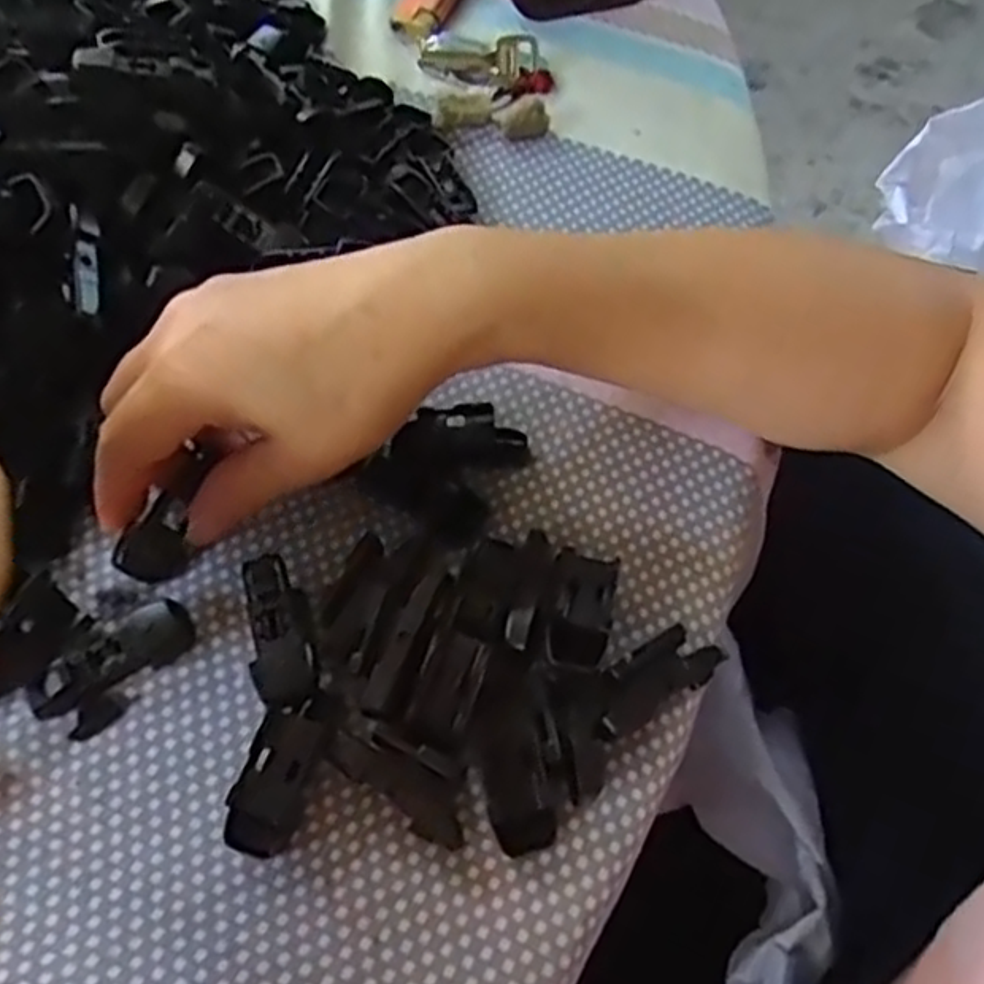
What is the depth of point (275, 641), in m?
0.284
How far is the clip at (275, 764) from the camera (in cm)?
27.4
